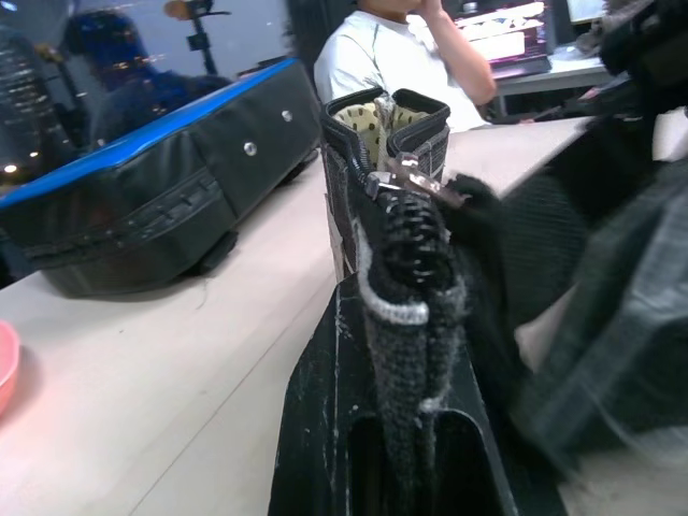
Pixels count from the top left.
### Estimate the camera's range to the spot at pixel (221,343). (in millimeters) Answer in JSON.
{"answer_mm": 298}

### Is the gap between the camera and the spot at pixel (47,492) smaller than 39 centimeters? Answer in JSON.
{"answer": true}

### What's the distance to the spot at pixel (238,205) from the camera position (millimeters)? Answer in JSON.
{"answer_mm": 431}

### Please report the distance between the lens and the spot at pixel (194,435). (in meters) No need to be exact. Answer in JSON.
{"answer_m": 0.23}

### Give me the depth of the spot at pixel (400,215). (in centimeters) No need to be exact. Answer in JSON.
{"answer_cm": 6}

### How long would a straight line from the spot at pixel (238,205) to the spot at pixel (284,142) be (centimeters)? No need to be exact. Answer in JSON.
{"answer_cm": 12}

